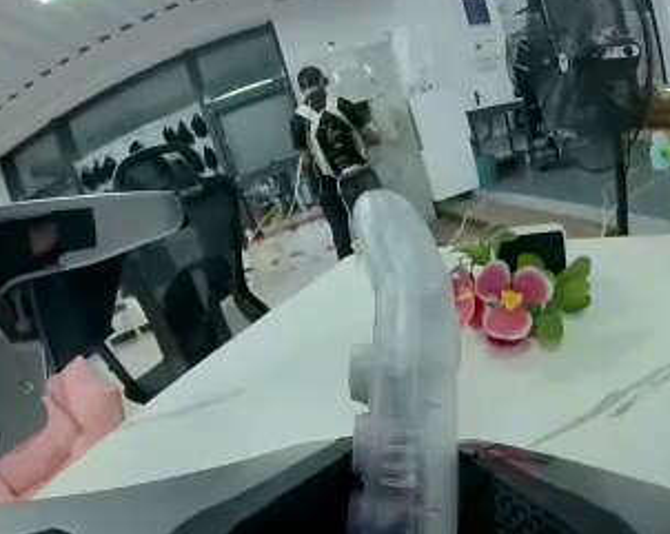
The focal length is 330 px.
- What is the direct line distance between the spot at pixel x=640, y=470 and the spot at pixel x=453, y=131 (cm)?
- It comes to 322.3 cm.
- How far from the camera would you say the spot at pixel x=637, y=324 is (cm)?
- Roughly 19.3 cm from the viewpoint.
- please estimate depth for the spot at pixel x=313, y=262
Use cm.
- 323.0 cm.
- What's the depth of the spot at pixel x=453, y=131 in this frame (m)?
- It's roughly 2.870 m from the lens.
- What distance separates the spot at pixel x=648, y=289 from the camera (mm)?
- Estimated at 216 mm.
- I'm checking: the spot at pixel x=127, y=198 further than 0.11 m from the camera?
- yes
